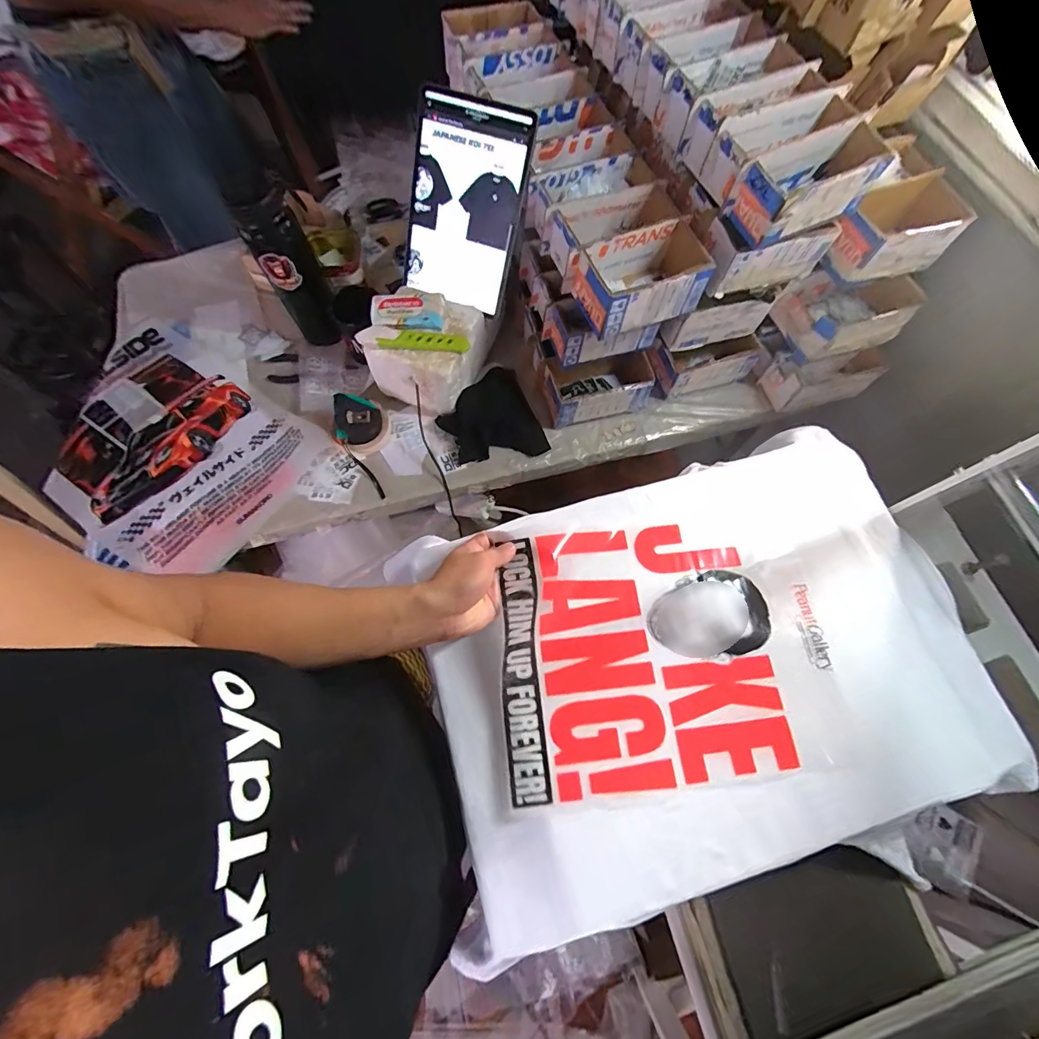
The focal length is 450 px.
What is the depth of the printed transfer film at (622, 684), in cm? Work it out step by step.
Edge pixels: (501, 701), (793, 701)
True size ≈ 31.6 cm
Size in pixels = 793 - 501 = 292 px
Depth = focal length × true size / size in pixels = 450 × 31.6 / 292 = 48.7 cm
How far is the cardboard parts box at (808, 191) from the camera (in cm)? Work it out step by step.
Edge pixels: (723, 225), (887, 147)
True size ≈ 22.1 cm
Size in pixels = √((887 - 723)² + (225 - 147)²) = 182 px
Depth = focal length × true size / size in pixels = 450 × 22.1 / 182 = 54.6 cm
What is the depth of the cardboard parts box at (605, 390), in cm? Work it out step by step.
Edge pixels: (544, 395), (653, 372)
True size ≈ 17.8 cm
Size in pixels = √((653 - 544)² + (395 - 372)²) = 111 px
Depth = focal length × true size / size in pixels = 450 × 17.8 / 111 = 72.2 cm
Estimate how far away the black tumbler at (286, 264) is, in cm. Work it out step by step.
Edge pixels: (253, 200), (332, 345)
True size ≈ 24.7 cm
Size in pixels = √((332 - 253)² + (345 - 200)²) = 165 px
Depth = focal length × true size / size in pixels = 450 × 24.7 / 165 = 67.4 cm
